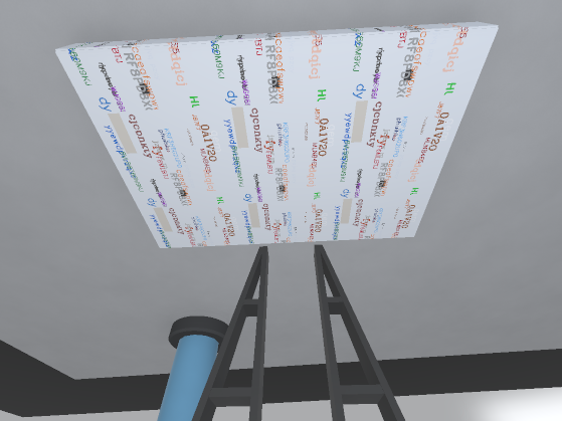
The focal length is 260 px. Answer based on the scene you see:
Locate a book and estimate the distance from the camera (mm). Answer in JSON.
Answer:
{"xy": [282, 128], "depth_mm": 174}

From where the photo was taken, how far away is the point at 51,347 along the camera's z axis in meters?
0.443

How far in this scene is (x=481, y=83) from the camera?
0.175 meters

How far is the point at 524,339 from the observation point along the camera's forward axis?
0.452m

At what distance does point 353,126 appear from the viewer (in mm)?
173

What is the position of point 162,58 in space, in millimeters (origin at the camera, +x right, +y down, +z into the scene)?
(-67, -87, 146)

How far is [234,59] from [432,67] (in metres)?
0.116

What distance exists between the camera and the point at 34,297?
344 mm

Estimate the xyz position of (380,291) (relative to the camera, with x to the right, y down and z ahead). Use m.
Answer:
(0.132, 0.107, 0.346)

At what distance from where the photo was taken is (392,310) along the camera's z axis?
0.380 m

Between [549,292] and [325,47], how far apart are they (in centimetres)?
45.1

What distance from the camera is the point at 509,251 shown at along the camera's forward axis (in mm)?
295

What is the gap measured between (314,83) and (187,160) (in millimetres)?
103

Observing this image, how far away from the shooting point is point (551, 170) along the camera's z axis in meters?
0.222
